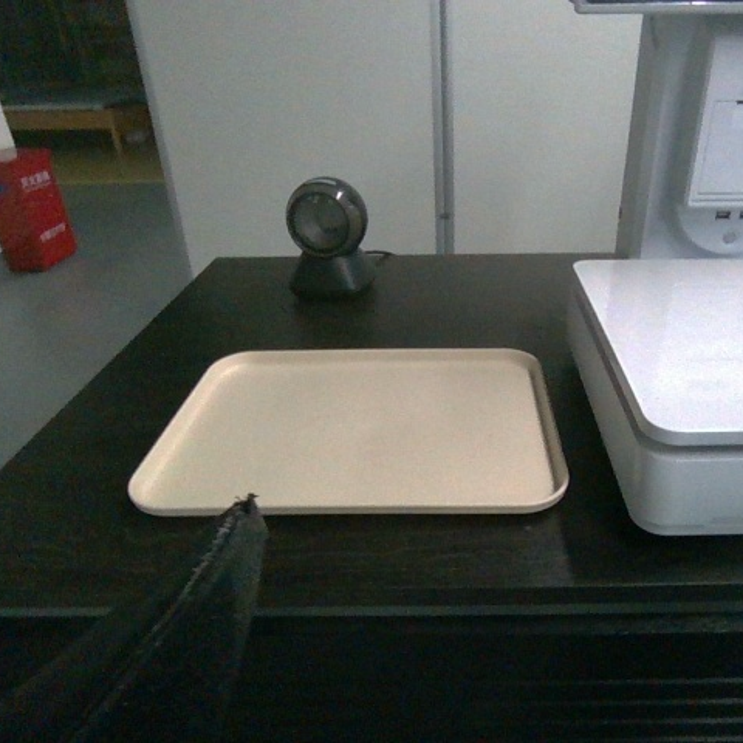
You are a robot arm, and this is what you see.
If the hand keeps moving straight where it points, how far until the fingertips are level with the beige tray? Reply in plain English.
=> 332 millimetres forward.
What's the depth of the scale seen at [729, 448] in this frame? Reply in plain English.
=> 351 millimetres, roughly.
In image terms, is the scale seen at [729, 448] left of the end effector?
=> nope
In this picture, the beige tray is left of the gripper or right? Reply in plain English.
=> Left.
